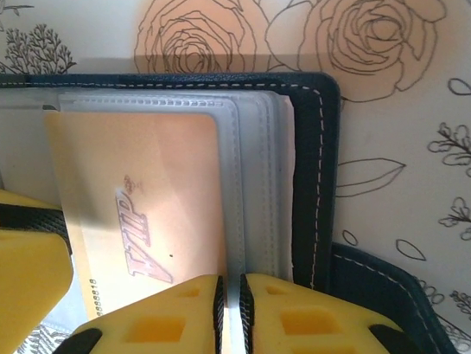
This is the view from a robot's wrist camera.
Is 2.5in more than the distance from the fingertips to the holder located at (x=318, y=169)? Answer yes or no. Yes
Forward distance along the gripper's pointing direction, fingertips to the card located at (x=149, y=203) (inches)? Approx. 0.4in
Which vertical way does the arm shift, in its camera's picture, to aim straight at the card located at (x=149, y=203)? Up
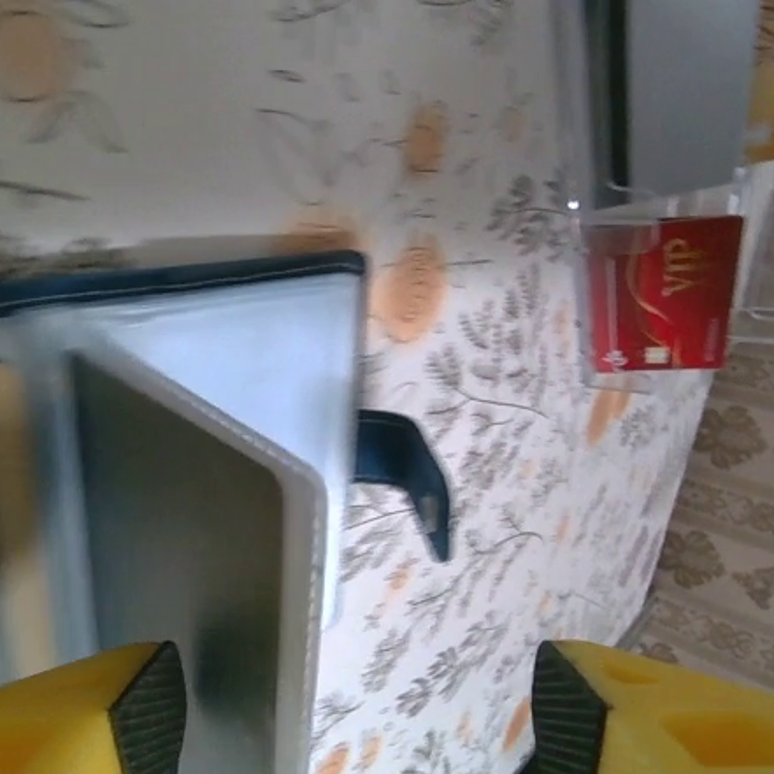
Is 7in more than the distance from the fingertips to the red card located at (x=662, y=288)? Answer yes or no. No
